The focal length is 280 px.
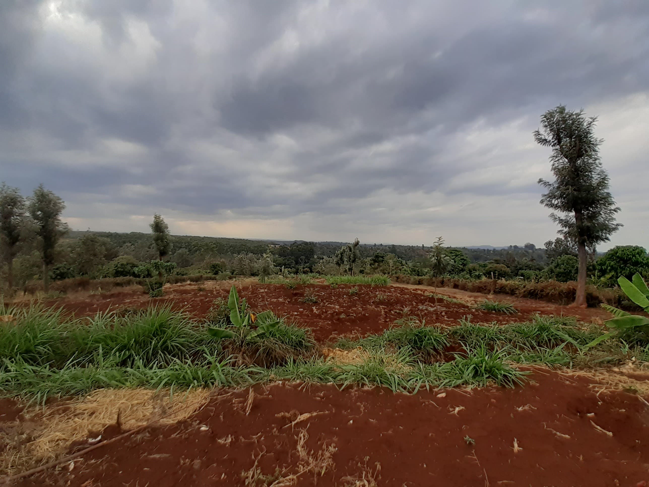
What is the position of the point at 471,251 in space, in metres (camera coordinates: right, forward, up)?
(39.49, 76.38, -2.14)

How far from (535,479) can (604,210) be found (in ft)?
37.3

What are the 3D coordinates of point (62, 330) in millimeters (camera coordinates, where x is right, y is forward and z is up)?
(-3284, 3562, -1093)

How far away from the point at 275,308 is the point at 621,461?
18.9ft

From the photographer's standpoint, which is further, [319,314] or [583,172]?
[583,172]

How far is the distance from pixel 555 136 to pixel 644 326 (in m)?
8.32

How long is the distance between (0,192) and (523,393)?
20.6 metres

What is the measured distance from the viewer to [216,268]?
80.5 feet

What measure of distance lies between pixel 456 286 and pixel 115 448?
52.8ft

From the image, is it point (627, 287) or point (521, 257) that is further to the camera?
point (521, 257)

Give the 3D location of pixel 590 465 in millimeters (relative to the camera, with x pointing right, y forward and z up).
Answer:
(1609, 1718, -1344)

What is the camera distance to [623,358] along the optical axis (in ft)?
11.2

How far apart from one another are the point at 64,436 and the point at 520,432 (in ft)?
10.6

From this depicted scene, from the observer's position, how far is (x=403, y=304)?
804 cm

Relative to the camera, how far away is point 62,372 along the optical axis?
2695 millimetres

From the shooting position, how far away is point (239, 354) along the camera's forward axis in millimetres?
3465

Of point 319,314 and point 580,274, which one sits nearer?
point 319,314

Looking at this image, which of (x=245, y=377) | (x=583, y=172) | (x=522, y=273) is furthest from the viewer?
(x=522, y=273)

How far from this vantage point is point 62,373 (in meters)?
2.70

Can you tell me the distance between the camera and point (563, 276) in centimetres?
1978

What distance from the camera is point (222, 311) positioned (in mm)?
4742

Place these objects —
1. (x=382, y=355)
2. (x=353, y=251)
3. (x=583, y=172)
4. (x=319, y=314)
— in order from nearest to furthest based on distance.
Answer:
1. (x=382, y=355)
2. (x=319, y=314)
3. (x=583, y=172)
4. (x=353, y=251)

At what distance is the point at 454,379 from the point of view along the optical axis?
2.85 m
